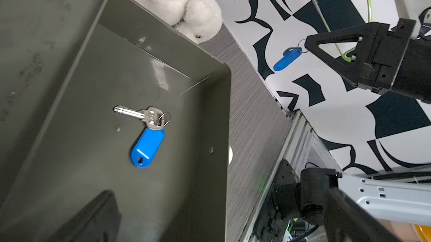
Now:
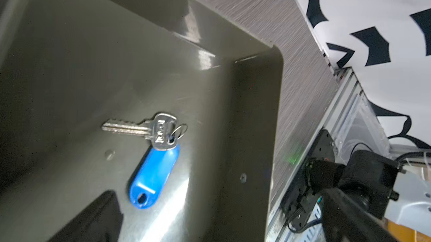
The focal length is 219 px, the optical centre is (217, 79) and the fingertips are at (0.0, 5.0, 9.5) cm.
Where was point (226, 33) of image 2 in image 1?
[194, 57]
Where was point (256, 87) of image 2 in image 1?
[214, 95]
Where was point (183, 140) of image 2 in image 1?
[167, 128]
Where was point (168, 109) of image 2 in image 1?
[156, 105]
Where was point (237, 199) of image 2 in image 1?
[208, 167]
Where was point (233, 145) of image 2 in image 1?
[203, 135]
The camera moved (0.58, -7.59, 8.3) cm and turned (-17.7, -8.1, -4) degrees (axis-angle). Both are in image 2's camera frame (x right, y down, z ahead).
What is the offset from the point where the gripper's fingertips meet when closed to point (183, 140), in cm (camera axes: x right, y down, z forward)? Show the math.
Same point in image 1: (167, 128)
Lens distortion: small
Corrected for the turn = (167, 128) rotated by (17.7, 8.1, 4) degrees = (199, 57)
Disparity in y = 57 - 140 = -83 px
Pixels from centre = 57 - 79 = -22 px
Depth = (focal length * move down - pixels from centre * move ahead) / disparity = (219 * (-7.59) - (-22) * 8.3) / (-83) = (-1662.21 - (-182.6)) / (-83) = -1479.61 / (-83) = 17.8 cm
Right of the camera ≈ -2.8 cm
Down from the camera ≈ 4.7 cm
From the fingertips = (right, down, depth) - fingertips = (-2.8, 4.7, 17.8) - (0.0, 5.0, 9.5) = (-2.8, -0.3, 8.3) cm
Would closing now pinch that exact spot? no
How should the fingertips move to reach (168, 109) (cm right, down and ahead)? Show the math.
Same point in image 1: (156, 105)
Lens distortion: small
Corrected for the turn = (156, 105) rotated by (17.7, 8.1, 4) degrees = (189, 34)
Disparity in y = 34 - 109 = -75 px
Pixels from centre = 34 - 79 = -45 px
Depth = (focal length * move down - pixels from centre * move ahead) / disparity = (219 * (-7.59) - (-45) * 8.3) / (-75) = (-1662.21 - (-373.5)) / (-75) = -1288.71 / (-75) = 17.2 cm
Right of the camera ≈ -3.9 cm
Down from the camera ≈ 2.2 cm
From the fingertips = (right, down, depth) - fingertips = (-3.9, 2.2, 17.2) - (0.0, 5.0, 9.5) = (-3.9, -2.8, 7.7) cm
Would closing now pinch that exact spot? no
